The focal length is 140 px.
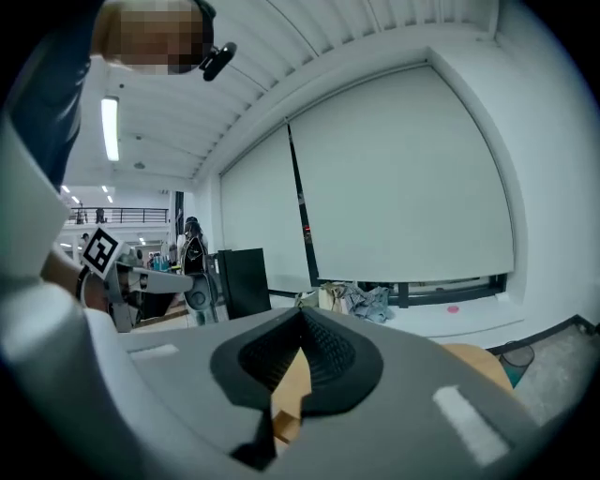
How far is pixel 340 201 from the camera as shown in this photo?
3.799ft

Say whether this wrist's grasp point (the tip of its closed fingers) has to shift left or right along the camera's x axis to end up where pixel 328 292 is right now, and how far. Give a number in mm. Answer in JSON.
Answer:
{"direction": "right", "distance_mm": 226}

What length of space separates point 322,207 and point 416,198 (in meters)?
0.772

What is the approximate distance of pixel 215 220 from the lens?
2278mm

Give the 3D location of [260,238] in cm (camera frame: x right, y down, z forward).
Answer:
(-52.3, 0.5, 176.2)

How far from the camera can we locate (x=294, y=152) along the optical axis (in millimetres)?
1386

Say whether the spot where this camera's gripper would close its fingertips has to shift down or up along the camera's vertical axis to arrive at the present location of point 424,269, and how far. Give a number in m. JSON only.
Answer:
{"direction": "down", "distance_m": 0.167}

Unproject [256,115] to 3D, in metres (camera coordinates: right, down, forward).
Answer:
(-0.554, -1.519, 1.382)

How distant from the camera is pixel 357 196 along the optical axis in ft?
3.487

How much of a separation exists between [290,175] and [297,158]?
19.7cm

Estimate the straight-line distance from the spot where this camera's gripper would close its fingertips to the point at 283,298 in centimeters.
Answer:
170.6

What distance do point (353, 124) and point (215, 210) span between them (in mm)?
2436

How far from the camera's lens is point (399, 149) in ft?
2.664

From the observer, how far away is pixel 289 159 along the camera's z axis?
56.26 inches

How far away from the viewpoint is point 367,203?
102.0 cm

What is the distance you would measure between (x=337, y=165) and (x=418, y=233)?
2.787 ft

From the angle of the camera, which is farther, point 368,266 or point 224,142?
point 224,142

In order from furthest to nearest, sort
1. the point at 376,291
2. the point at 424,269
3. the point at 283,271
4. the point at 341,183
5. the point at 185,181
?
the point at 185,181 > the point at 283,271 > the point at 341,183 > the point at 376,291 > the point at 424,269

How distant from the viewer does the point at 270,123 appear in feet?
4.732

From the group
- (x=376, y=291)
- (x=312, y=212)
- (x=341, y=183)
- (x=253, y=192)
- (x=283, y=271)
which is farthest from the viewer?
(x=253, y=192)

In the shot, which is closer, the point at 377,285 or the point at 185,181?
the point at 377,285

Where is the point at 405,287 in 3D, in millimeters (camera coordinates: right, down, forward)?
(793, 374, 899)

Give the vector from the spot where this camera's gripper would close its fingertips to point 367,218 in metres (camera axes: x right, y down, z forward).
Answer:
(0.521, -0.204, 0.931)

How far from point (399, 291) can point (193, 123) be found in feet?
10.075

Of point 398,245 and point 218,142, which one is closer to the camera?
point 398,245

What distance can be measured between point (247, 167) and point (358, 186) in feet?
5.326

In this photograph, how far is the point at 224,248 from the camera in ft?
7.767
